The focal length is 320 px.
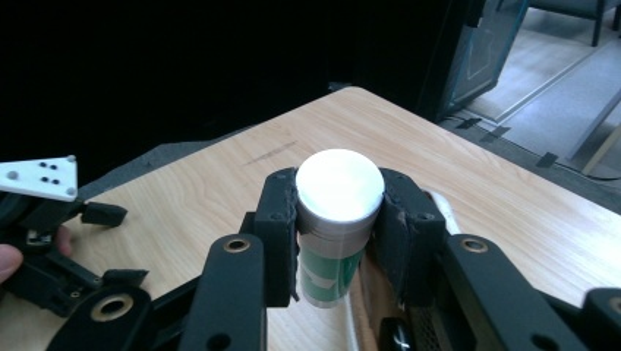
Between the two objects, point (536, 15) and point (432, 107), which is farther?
point (536, 15)

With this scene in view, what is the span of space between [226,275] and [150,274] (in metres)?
0.306

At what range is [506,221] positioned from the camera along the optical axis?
1.183 feet

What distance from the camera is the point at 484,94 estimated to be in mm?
1800

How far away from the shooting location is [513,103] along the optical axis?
5.675 ft

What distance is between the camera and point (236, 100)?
1164 mm

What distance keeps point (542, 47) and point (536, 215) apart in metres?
2.547

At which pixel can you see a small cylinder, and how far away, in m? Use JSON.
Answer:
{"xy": [337, 220], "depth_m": 0.087}

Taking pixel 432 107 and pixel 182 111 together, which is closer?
pixel 182 111

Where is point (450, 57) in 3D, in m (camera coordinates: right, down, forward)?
(0.551, -0.461, 1.242)

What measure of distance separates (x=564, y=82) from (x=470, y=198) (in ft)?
6.838

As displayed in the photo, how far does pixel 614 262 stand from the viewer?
320 millimetres

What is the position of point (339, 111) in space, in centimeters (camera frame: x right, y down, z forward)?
(4.9, -10.6, 53.3)

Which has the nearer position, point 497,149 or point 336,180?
point 336,180

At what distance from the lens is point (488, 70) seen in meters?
1.624

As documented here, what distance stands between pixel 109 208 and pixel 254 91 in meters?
0.921

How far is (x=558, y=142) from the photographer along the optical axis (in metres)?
1.466

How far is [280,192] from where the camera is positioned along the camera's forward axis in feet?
0.288
